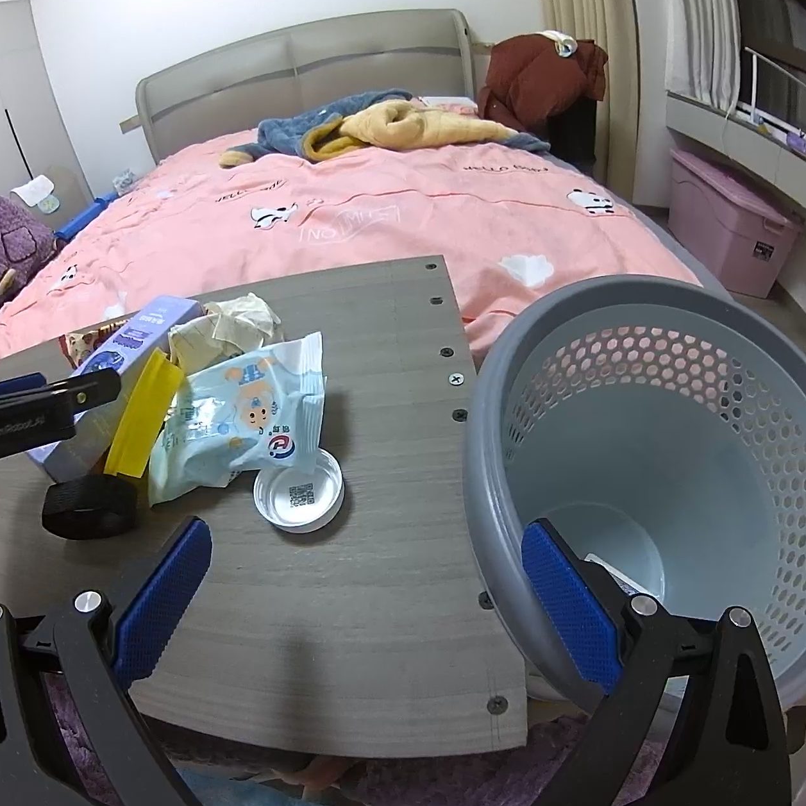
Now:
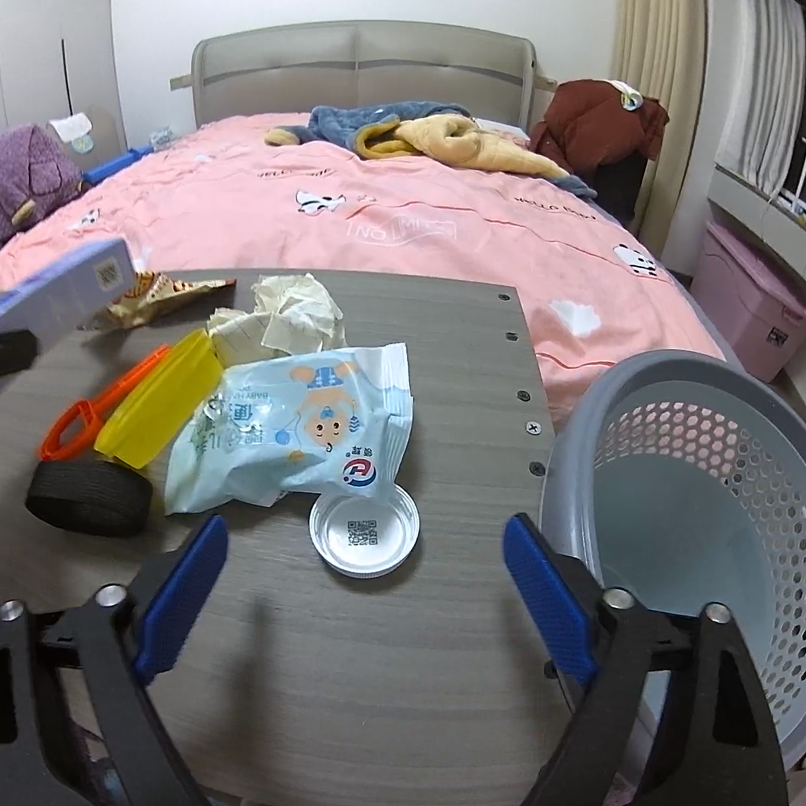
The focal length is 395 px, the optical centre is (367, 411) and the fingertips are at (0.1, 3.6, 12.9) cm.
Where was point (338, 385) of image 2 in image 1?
[261, 378]
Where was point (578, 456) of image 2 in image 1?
[484, 409]
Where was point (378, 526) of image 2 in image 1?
[314, 487]
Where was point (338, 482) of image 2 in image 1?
[267, 457]
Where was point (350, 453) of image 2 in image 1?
[272, 432]
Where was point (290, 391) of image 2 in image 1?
[227, 390]
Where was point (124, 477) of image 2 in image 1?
[117, 485]
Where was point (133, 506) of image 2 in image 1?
[125, 508]
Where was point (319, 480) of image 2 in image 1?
[253, 458]
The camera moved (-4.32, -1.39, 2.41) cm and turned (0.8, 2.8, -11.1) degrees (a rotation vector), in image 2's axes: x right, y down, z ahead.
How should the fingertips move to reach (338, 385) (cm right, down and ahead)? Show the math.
Match in image 1: (261, 378)
Lens distortion: small
Corrected for the turn = (261, 378) rotated by (-0.8, -2.8, 11.1) degrees = (248, 361)
Parallax in x = 248 - 338 = -90 px
Pixels from centre = 248 - 367 = -119 px
Depth = (focal length · move right - pixels from centre · move ahead) / parallax = (395 · (-4.32) - (-119) · 2.41) / (-90) = (-1706.4 - (-286.79)) / (-90) = -1419.61 / (-90) = 15.8 cm
Right of the camera = (x - centre x) · depth / focal length = (338 - 367) · 15.8 / 395 = -1.2 cm
Down from the camera = (y - centre y) · depth / focal length = (385 - 411) · 15.8 / 395 = -1.0 cm
From the fingertips = (right, down, depth) - fingertips = (-1.2, -1.0, 15.8) - (0.1, 3.6, 12.9) = (-1.3, -4.6, 2.9) cm
Between the fingers? no
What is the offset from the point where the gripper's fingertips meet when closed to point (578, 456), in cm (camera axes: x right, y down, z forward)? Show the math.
Match in image 1: (484, 409)
Lens distortion: too large to triangulate
Depth by eye ≈ 14.6 cm
Right of the camera ≈ 8.8 cm
Down from the camera ≈ 1.9 cm
From the fingertips = (right, down, depth) - fingertips = (8.8, 1.9, 14.6) - (0.1, 3.6, 12.9) = (8.7, -1.7, 1.7) cm
Between the fingers? no
